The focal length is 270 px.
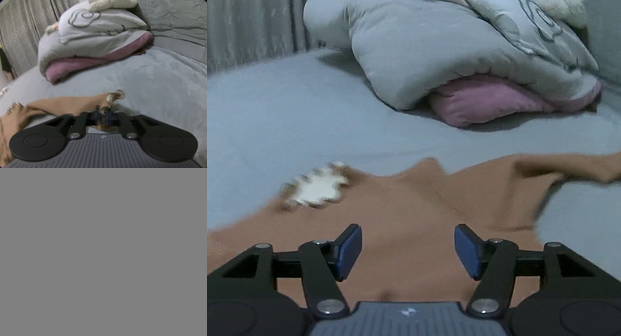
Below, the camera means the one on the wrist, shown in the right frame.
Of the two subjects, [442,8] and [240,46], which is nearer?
[442,8]

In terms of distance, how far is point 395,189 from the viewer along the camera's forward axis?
294 mm

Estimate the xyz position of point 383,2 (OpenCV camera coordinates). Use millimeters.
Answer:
(-65, -355, 482)

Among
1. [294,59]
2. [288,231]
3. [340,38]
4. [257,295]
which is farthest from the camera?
[294,59]

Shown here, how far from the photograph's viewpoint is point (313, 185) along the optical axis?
0.967ft

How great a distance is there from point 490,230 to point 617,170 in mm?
263

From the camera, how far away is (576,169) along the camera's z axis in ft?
1.078

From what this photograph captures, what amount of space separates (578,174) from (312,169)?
14.84 inches

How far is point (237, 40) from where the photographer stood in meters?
1.535

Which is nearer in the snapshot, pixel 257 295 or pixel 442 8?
pixel 257 295

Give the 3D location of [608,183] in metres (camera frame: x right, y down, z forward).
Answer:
(0.297, 0.024, 0.322)

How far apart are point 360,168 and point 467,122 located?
8.13 inches

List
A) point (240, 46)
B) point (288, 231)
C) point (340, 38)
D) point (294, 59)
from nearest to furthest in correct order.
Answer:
point (288, 231) < point (340, 38) < point (294, 59) < point (240, 46)

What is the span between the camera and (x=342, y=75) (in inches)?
28.92

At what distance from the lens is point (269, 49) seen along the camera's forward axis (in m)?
1.696

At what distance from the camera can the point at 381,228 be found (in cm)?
25.1

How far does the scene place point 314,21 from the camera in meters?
0.707

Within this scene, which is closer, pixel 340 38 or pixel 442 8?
pixel 442 8

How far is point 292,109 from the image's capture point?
52.1cm

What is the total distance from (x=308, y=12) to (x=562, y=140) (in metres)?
0.875

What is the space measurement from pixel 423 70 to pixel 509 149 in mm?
195

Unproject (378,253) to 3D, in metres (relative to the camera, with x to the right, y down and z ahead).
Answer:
(-0.031, 0.076, 0.226)

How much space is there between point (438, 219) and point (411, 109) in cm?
30.6
